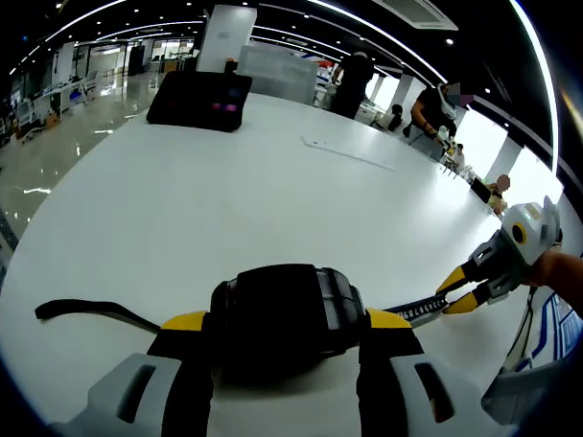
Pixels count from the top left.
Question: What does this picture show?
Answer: A wide-angle view of a white table in a large, bright indoor workspace, with grippers handling a black object with straps and people in the background.

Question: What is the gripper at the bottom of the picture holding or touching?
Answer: A black object with straps

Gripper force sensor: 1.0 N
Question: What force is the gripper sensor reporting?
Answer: The gripper force sensor reads 1.0 N.

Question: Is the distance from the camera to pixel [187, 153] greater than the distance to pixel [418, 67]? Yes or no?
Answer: no

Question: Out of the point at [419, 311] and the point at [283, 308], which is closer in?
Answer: point at [283, 308]

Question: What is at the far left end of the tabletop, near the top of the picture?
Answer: A black tablet-like device

